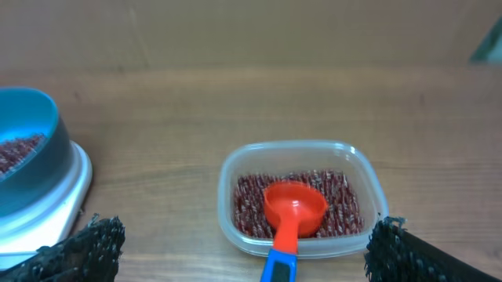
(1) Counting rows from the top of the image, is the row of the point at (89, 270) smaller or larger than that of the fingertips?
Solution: The row number is larger for the point at (89, 270).
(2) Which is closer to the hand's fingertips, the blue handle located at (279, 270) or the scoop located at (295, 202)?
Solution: Measured against the blue handle located at (279, 270) and the scoop located at (295, 202), the gripper tips sit closer to the blue handle.
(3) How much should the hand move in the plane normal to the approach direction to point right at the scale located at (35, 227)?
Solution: The in-plane displacement from the gripper axis to the scale located at (35, 227) amounts to 9.3 inches to the left and 5.2 inches down.
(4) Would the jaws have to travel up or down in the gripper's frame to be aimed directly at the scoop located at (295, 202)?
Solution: To aim directly at the scoop located at (295, 202), the end effector must shift, in its own frame, down.
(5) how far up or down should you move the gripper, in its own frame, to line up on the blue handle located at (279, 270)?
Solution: The up/down offset of the blue handle located at (279, 270) from the tool axis, in the gripper's own frame, is 3.7 inches down.
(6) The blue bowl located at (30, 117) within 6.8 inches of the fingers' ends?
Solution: No.
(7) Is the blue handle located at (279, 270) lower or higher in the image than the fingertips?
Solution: The blue handle located at (279, 270) is lower in the image.
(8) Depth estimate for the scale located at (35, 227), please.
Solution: The camera is separated from the scale located at (35, 227) by 11.0 inches.
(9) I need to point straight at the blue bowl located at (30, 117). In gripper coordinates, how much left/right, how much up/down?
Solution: To line the gripper up with the blue bowl located at (30, 117) in its own frame, it should move 11.5 inches to the left and 1.6 inches down.
